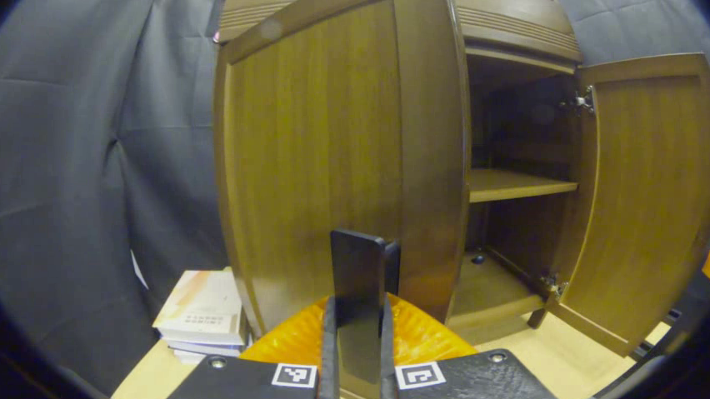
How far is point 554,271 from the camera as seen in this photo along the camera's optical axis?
0.422 m

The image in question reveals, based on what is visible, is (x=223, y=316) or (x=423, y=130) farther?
(x=223, y=316)

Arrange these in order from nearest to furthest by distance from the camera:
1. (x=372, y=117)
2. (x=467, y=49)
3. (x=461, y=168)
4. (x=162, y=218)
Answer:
(x=461, y=168) → (x=372, y=117) → (x=467, y=49) → (x=162, y=218)

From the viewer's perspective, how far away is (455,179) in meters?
0.114

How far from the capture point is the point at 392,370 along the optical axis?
0.233ft

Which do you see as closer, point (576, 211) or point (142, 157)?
point (576, 211)

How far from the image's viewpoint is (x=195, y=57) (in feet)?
2.420

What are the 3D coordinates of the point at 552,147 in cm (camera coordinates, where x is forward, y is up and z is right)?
(41.8, 10.4, 39.5)

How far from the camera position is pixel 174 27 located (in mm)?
670

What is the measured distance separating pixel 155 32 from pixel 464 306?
1448 millimetres

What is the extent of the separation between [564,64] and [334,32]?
43.2 centimetres

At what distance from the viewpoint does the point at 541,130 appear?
17.51 inches

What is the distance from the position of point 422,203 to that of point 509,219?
0.617 meters

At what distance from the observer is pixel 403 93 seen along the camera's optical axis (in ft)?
0.399

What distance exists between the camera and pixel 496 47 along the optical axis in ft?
0.959

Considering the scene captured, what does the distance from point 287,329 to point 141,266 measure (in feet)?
3.356

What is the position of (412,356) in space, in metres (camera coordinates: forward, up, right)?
(0.081, -0.066, 0.021)
